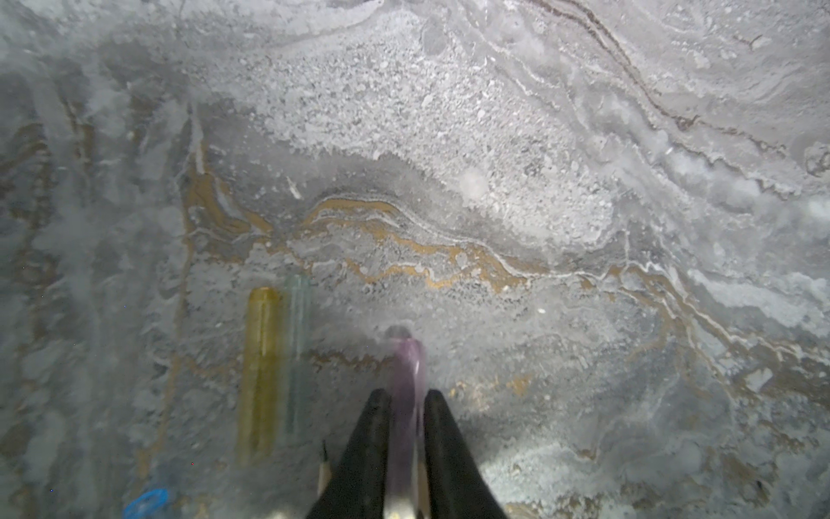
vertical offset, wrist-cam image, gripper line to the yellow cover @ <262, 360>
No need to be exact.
About 0.02m up.
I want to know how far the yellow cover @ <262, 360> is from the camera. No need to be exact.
0.09m, roughly.
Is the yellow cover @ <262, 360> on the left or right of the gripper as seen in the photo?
Left, I think.
